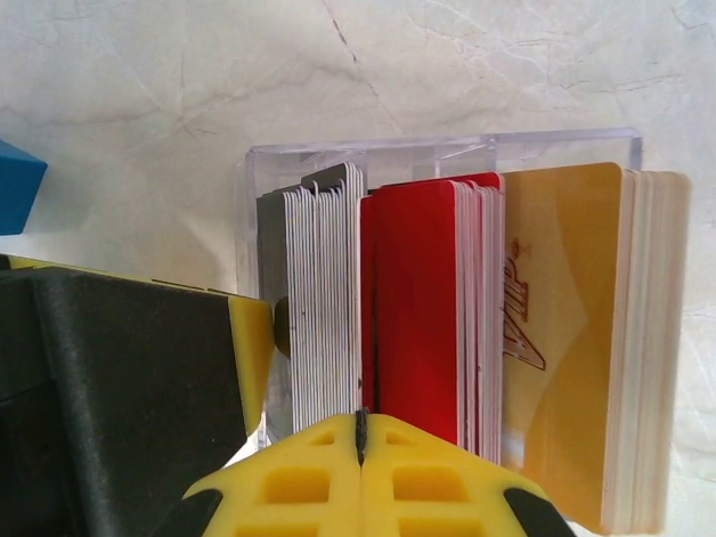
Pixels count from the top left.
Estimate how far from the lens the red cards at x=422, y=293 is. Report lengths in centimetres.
11.6

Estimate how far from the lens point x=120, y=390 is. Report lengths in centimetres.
8.4

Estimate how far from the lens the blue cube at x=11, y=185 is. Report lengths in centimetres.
16.3

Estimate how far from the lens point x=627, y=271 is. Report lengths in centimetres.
9.5

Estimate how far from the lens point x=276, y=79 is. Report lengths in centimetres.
16.9

